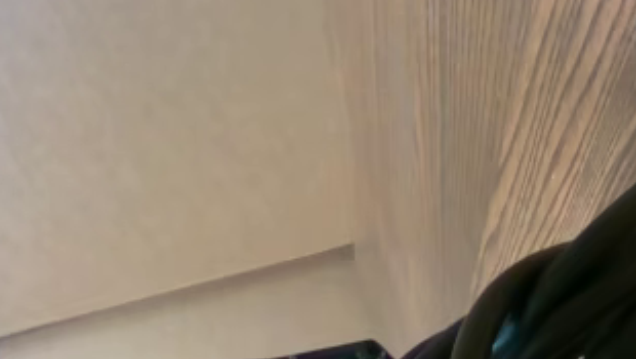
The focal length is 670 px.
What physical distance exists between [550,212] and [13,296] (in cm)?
96.6

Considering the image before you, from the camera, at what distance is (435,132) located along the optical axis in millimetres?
449

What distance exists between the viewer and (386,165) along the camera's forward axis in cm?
63.4

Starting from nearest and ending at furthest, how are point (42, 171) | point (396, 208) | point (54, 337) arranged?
point (396, 208), point (42, 171), point (54, 337)

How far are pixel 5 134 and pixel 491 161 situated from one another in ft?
2.00

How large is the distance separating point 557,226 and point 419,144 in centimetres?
21.2

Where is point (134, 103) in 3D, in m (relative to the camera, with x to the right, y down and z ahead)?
(-0.204, -0.084, 0.783)

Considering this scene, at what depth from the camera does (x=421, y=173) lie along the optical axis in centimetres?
51.6

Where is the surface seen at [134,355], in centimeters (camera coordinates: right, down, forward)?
(-30.5, 29.8, 113.0)

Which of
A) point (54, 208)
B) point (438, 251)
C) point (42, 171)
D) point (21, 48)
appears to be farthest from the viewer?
point (54, 208)

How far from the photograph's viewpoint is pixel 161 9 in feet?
2.27

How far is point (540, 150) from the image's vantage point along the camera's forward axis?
0.29 meters

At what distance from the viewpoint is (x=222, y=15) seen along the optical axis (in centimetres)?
71.4

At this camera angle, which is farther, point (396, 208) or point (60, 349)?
point (60, 349)

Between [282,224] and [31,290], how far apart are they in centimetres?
39.5

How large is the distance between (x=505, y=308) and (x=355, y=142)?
2.265 ft

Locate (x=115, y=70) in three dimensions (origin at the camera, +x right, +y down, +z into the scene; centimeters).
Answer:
(-21.1, -11.4, 74.1)

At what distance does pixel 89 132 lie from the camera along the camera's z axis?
803 mm

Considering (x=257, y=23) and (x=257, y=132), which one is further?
(x=257, y=132)

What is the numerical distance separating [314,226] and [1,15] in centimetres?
55.5

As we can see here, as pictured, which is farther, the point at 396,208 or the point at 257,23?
the point at 257,23

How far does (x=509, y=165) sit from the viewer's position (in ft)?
1.10

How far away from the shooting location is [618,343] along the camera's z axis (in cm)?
9.2
